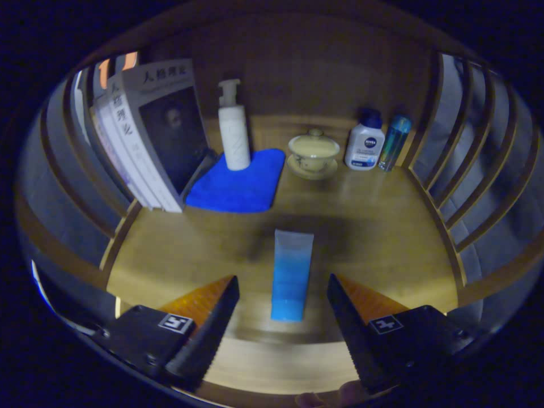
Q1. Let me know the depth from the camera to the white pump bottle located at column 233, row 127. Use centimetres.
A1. ~25.5 centimetres.

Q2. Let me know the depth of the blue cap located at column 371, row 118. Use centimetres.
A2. ~21.9 centimetres.

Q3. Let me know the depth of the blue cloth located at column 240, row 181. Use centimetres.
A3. ~26.5 centimetres.

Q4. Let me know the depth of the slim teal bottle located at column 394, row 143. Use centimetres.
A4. ~25.7 centimetres.

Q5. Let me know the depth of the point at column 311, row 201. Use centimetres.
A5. ~25.4 centimetres.

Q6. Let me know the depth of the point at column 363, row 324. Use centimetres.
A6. ~6.5 centimetres.

